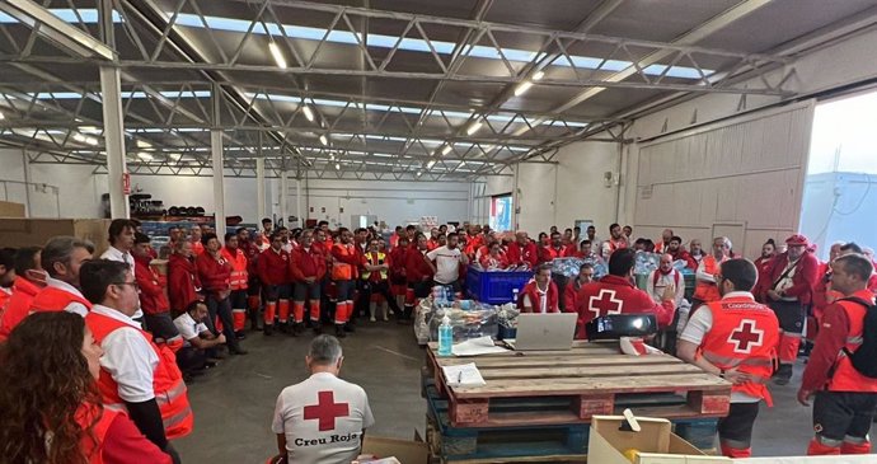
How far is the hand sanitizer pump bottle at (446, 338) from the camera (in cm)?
239.8
